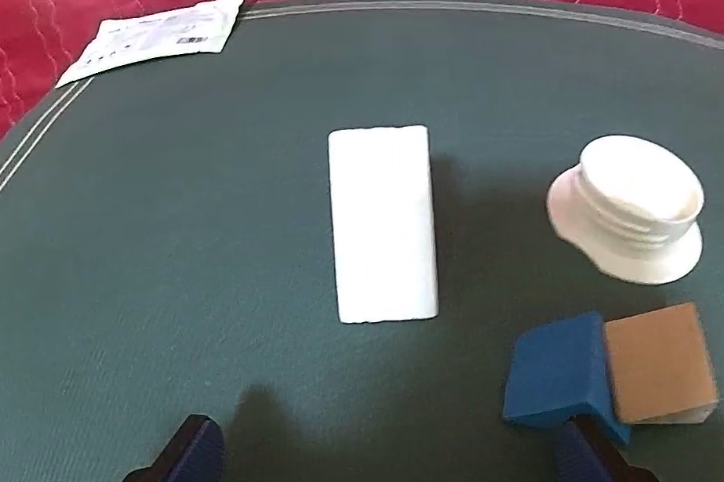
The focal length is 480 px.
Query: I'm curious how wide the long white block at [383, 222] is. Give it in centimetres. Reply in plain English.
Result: A gripper closing on the long white block at [383, 222] needs an opening of about 3.1 cm.
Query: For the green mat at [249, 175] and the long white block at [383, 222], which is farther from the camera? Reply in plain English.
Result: From the camera's viewpoint, the farther of the green mat and the long white block at [383, 222] is the green mat.
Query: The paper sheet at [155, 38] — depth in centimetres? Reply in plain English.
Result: Relative to the camera, the paper sheet sits at a depth of 30.5 cm.
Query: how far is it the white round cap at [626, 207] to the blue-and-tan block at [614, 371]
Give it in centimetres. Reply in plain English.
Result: Going straight from the white round cap to the blue-and-tan block at [614, 371] covers 6.5 cm.
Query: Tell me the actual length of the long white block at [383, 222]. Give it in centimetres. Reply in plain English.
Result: The length of the long white block at [383, 222] is about 6.0 cm.
